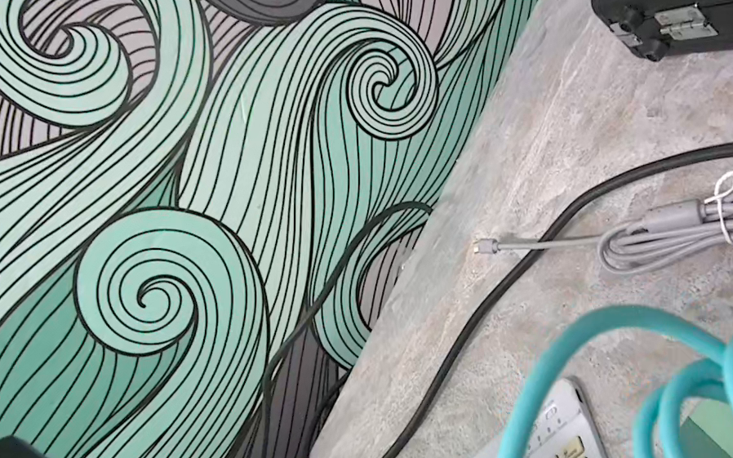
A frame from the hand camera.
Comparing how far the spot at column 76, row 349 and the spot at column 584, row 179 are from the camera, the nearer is the spot at column 584, row 179.
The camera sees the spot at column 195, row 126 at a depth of 0.550 meters.
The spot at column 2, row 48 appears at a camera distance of 0.504 meters.
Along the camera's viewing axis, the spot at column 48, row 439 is 0.539 meters out.
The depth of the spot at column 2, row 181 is 0.512 meters.
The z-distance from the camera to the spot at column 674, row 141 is 0.310 meters.
